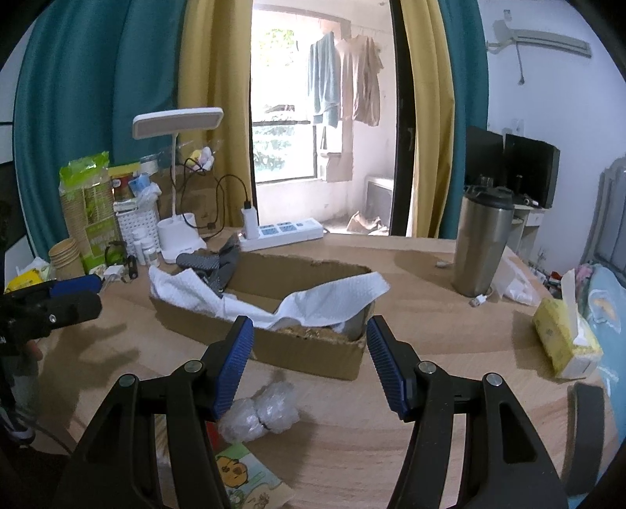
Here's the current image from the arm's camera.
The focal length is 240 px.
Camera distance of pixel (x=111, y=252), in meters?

I'd estimate 0.413 m.

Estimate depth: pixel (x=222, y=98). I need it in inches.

Looks like 21.2 in.

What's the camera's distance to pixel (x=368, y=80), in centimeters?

About 132.4 cm from the camera.

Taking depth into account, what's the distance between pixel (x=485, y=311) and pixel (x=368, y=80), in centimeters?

Around 167.6 cm.

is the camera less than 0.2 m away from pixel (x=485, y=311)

No.

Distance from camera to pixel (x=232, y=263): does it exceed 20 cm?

Yes.

